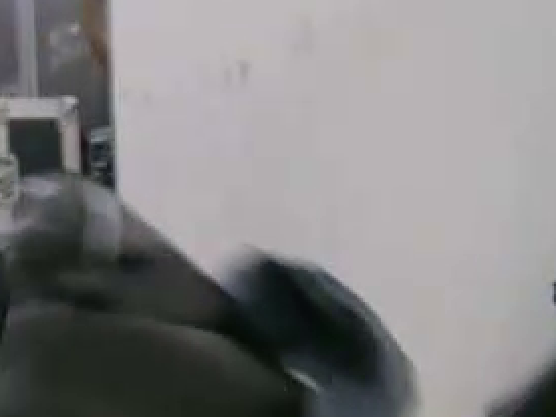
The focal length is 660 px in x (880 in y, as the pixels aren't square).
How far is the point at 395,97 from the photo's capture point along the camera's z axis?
492mm

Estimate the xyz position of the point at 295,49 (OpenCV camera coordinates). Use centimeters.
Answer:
(1.2, -10.3, 58.0)

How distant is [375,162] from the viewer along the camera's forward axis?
51.0 centimetres

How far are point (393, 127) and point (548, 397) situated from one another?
0.19m

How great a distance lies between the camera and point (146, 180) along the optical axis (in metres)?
0.82

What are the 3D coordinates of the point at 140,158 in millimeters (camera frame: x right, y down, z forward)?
(-179, -48, 830)

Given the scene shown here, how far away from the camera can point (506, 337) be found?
1.389 ft

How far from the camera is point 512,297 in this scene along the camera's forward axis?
0.42 meters

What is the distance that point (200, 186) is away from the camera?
2.345 ft

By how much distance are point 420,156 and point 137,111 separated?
451 mm

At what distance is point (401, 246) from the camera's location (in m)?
0.49

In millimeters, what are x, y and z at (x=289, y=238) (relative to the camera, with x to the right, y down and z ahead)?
(8, 21, 596)

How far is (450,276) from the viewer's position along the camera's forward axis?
0.46 metres

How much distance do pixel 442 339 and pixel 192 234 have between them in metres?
0.34

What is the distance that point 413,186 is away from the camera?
18.96 inches
